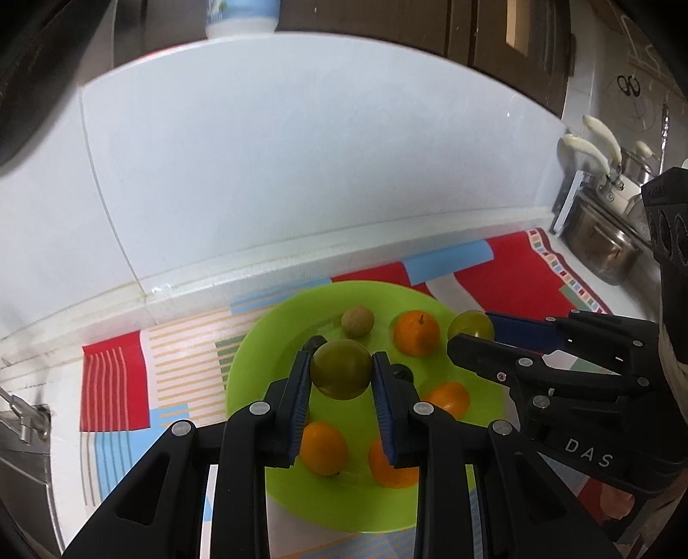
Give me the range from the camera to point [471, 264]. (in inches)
13
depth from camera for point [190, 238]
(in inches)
8
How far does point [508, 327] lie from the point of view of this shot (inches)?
5
